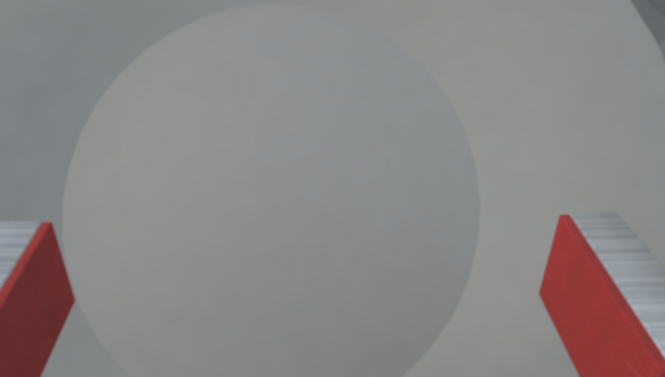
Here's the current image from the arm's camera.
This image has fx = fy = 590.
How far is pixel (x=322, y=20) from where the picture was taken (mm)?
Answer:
~165mm
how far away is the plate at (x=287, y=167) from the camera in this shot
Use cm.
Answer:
~15.9cm
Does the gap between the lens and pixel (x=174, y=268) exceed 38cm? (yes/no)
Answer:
no
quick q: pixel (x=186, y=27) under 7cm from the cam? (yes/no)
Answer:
no
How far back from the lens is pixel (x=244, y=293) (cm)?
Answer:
~15.4cm
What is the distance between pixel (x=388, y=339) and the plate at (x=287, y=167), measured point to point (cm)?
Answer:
~5.2cm
